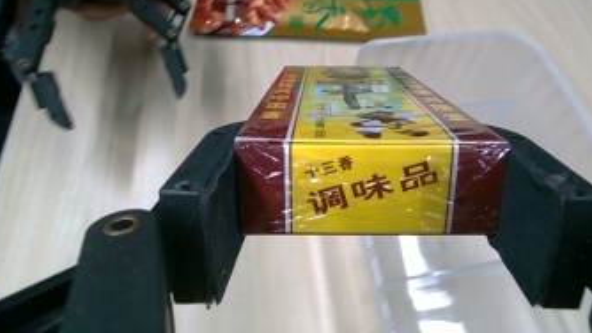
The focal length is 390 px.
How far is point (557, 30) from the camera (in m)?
0.410
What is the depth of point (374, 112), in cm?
10.6
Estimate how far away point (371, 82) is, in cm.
17.3
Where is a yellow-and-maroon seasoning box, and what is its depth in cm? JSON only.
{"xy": [369, 160], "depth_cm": 8.2}
